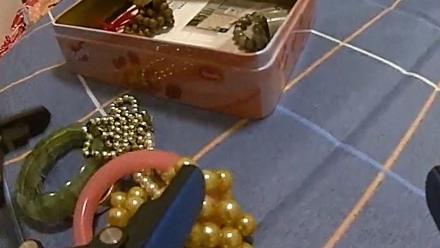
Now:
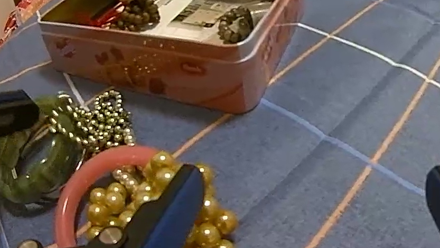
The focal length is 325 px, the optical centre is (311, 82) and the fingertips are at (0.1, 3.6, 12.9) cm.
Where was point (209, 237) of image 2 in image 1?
[232, 240]
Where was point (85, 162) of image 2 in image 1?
[102, 166]
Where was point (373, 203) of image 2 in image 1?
[385, 208]
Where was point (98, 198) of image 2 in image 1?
[119, 201]
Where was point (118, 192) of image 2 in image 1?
[139, 196]
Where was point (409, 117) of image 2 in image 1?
[419, 125]
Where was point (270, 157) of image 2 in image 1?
[286, 163]
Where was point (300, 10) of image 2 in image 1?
[313, 17]
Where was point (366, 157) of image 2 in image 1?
[379, 163]
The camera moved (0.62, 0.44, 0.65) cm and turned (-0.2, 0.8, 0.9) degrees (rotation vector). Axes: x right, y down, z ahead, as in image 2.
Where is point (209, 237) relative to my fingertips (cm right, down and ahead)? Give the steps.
Match in image 1: (232, 240)
Lens distortion: too large to triangulate
Depth ≈ 11.5 cm
Right of the camera ≈ -4.1 cm
Down from the camera ≈ 6.2 cm
From the fingertips = (right, down, depth) - fingertips = (-4.1, 6.2, 11.5) - (0.1, 3.6, 12.9) = (-4.2, 2.6, -1.4) cm
Between the fingers? no
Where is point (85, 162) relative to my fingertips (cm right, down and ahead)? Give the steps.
Match in image 1: (102, 166)
Lens distortion: too large to triangulate
Depth ≈ 14.7 cm
Right of the camera ≈ -12.8 cm
Down from the camera ≈ 4.5 cm
From the fingertips = (right, down, depth) - fingertips = (-12.8, 4.5, 14.7) - (0.1, 3.6, 12.9) = (-12.9, 0.9, 1.8) cm
Between the fingers? no
